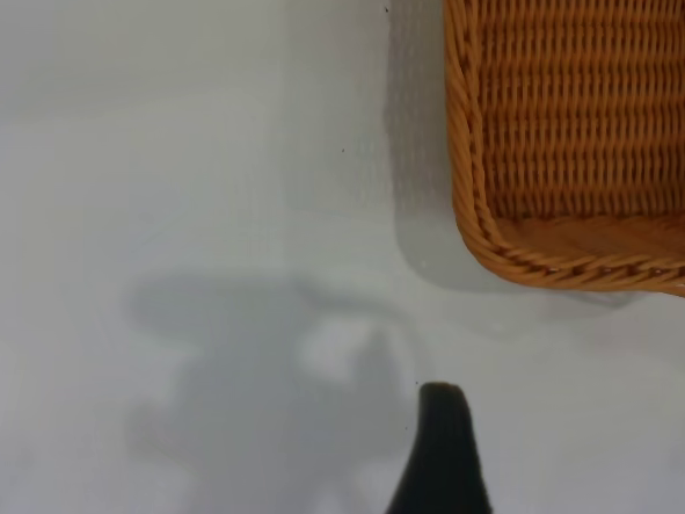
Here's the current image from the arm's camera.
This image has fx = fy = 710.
[INFO] point (177,301) depth value: 37.9 cm.
[INFO] pixel of the brown basket: (583,136)
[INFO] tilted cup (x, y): Not found.
[INFO] sensor-to-point (619,261) distance: 30.1 cm.
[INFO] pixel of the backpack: Not visible.
